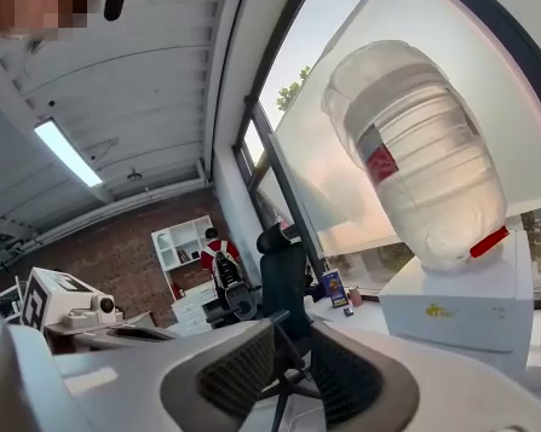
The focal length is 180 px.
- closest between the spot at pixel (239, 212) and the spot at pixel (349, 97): The spot at pixel (349, 97)
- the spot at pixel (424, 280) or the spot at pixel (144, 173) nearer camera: The spot at pixel (424, 280)
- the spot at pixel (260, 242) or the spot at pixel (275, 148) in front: The spot at pixel (260, 242)
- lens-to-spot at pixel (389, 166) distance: 0.3 meters
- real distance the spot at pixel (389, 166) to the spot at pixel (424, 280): 0.2 meters
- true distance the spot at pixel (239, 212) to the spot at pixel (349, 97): 2.3 meters
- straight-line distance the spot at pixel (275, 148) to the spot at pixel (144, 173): 2.3 meters
